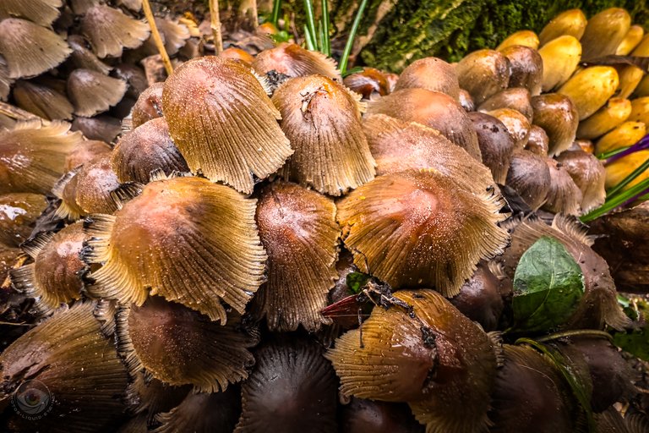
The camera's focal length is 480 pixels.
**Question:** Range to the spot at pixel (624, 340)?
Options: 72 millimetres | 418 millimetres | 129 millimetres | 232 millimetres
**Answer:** 129 millimetres

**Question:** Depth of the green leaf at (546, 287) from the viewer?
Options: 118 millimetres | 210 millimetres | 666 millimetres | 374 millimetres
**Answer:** 118 millimetres

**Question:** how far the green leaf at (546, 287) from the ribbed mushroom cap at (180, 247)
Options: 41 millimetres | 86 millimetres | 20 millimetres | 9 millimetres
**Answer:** 86 millimetres

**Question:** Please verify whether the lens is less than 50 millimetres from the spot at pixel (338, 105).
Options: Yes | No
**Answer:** No

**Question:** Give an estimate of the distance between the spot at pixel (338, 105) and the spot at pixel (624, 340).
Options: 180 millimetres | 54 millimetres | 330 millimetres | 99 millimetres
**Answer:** 99 millimetres

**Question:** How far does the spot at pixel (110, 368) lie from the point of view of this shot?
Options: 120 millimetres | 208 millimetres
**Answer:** 120 millimetres

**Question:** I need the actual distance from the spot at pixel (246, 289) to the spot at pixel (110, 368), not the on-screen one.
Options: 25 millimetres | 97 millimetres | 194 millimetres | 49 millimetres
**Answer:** 49 millimetres

